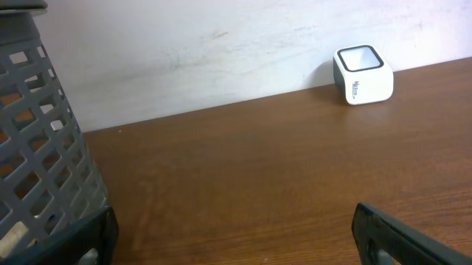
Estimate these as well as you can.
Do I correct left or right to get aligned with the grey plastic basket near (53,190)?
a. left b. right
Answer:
a
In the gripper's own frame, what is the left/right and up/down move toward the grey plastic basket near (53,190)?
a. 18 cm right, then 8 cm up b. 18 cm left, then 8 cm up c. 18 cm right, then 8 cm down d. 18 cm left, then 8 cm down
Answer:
d
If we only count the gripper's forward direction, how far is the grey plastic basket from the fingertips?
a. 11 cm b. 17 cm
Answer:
a
